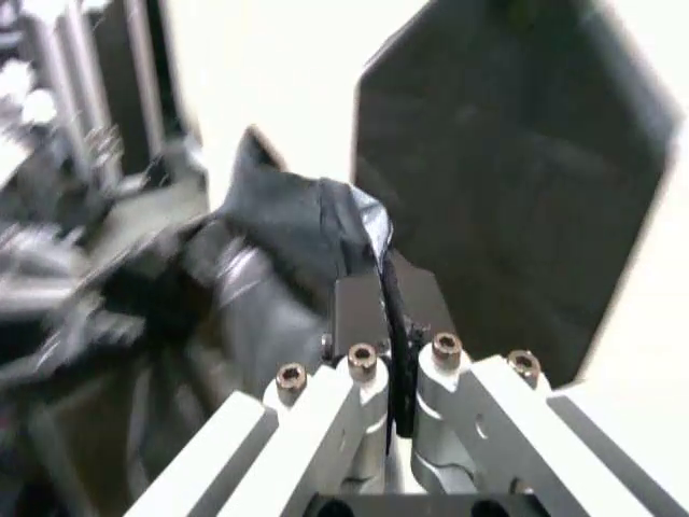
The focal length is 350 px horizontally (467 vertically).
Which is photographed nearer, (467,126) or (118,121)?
(467,126)

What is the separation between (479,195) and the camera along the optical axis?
380 mm

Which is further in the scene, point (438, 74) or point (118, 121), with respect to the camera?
point (118, 121)

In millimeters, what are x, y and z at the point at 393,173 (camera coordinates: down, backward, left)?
(-81, -432, -66)

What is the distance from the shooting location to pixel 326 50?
50.2cm

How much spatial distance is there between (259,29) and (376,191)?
314mm

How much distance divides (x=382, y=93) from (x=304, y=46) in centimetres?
19.1

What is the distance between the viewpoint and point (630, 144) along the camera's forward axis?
0.286 meters

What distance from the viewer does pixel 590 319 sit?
0.340 m

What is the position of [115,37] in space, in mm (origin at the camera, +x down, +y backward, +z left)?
(-467, -959, 622)

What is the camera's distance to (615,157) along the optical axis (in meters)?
0.294

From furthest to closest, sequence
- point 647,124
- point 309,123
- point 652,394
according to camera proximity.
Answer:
point 309,123, point 652,394, point 647,124

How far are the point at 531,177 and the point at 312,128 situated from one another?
1.109 ft

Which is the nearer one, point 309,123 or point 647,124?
point 647,124

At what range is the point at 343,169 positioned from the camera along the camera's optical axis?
1.797ft

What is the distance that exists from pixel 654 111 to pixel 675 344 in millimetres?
176

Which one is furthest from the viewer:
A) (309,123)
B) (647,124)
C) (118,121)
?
(118,121)

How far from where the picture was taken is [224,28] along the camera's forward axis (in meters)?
0.640

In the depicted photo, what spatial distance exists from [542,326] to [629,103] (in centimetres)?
17.7

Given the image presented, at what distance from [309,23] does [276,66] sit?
96 mm

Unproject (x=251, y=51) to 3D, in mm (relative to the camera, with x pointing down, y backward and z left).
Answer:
(-277, -610, 155)

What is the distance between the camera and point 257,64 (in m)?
0.607

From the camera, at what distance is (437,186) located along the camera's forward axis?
40.7cm
